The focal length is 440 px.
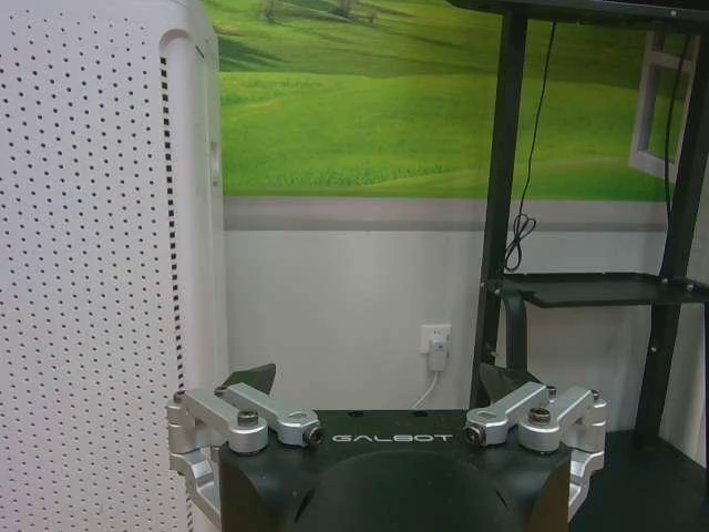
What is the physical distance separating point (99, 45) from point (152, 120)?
0.096 metres

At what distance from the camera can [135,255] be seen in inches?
21.69

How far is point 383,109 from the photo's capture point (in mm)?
1065

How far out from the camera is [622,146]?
3.834ft

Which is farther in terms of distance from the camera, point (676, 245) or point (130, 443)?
point (676, 245)

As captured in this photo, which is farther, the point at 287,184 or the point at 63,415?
the point at 287,184

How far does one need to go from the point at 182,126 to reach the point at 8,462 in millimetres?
506

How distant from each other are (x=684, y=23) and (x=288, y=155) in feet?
2.904

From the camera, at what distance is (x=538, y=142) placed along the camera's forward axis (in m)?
1.136

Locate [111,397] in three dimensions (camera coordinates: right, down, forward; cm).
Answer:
(-33.2, 16.7, 58.4)

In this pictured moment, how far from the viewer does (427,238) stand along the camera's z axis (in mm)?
1151

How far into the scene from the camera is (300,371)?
1.182 metres

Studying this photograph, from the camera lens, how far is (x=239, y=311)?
112.4 centimetres

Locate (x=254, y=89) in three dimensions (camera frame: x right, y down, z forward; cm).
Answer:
(-24.2, -43.1, 101.5)

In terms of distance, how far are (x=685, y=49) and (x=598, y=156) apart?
34.5 cm

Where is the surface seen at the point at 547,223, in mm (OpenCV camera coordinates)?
(519, -136, 1188)

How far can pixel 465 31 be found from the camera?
1.053m

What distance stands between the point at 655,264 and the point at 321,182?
99.3 centimetres

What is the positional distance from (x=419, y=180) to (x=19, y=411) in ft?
3.006

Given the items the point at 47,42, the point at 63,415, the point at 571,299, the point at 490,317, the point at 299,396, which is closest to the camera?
the point at 47,42

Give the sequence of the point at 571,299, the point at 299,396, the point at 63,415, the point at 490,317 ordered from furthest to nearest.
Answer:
the point at 299,396
the point at 490,317
the point at 571,299
the point at 63,415

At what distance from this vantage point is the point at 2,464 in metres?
0.580
